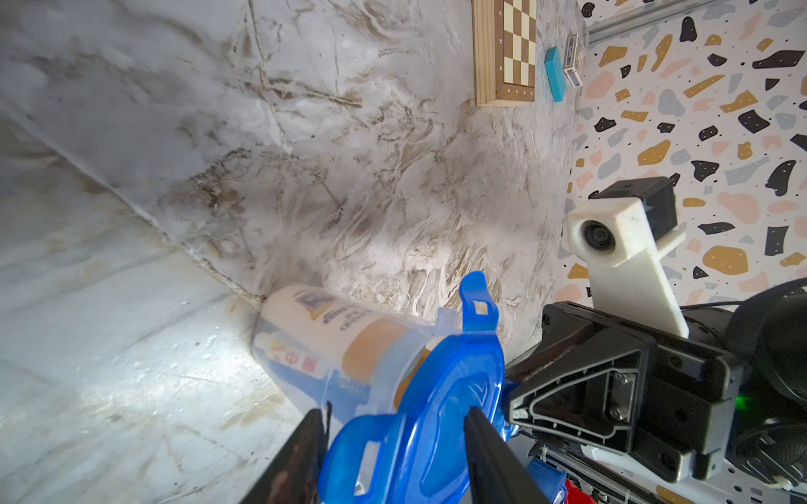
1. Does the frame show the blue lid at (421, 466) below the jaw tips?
Yes.
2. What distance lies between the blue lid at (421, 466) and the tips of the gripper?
2.3 centimetres.
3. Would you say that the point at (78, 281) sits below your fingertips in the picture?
No.
